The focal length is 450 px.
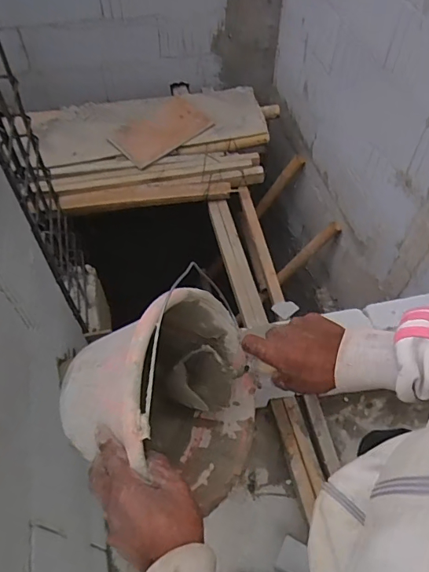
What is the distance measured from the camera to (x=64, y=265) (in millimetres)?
1433

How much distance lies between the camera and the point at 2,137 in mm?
1088

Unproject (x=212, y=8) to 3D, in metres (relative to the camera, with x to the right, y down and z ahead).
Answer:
(-0.008, -1.091, 1.785)

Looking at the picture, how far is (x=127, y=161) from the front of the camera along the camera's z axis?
1781 mm

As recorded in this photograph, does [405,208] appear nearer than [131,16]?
Yes

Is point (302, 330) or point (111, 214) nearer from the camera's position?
point (302, 330)

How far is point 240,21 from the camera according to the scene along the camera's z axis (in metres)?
1.864

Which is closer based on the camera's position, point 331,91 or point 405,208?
point 405,208

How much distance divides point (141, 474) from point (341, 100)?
1.537 m

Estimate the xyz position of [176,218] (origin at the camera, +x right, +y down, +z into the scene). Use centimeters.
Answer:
(-15.1, -26.5, 178.3)

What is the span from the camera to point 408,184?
1.350m

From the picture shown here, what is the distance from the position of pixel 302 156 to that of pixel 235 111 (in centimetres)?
37.1

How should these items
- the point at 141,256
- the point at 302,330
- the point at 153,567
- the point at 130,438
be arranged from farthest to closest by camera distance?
the point at 141,256 > the point at 302,330 > the point at 130,438 > the point at 153,567

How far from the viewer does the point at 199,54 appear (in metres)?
1.959

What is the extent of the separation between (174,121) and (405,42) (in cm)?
90.3

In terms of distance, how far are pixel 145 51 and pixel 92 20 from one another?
248 mm

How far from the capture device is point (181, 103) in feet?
6.180

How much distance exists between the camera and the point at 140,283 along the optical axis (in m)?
1.904

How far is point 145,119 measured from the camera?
1.870 meters

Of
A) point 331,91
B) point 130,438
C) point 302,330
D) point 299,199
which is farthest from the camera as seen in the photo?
point 299,199

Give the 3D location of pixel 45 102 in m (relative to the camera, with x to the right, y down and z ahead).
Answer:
(-0.755, -0.817, 2.013)

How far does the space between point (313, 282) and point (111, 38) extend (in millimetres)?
1393

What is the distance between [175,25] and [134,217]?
2.636 feet
